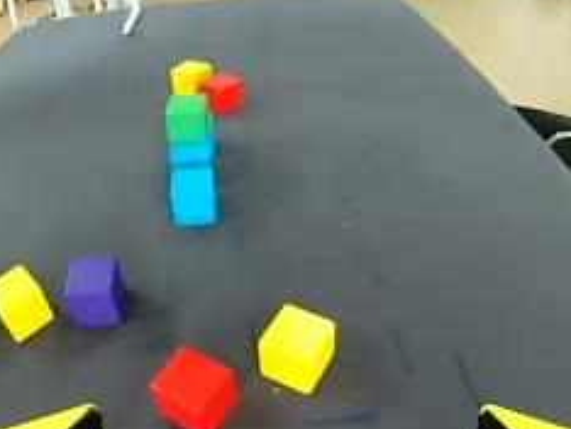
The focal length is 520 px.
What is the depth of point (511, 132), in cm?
47.6
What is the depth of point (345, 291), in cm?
32.2
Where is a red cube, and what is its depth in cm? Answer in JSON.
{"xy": [193, 388], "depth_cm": 23.4}
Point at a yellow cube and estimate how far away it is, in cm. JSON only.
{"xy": [296, 349], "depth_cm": 25.3}
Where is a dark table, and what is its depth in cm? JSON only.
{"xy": [489, 227], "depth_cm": 36.8}
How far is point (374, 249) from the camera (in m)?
0.351
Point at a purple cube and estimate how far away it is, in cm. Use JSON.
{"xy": [93, 288], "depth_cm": 28.0}
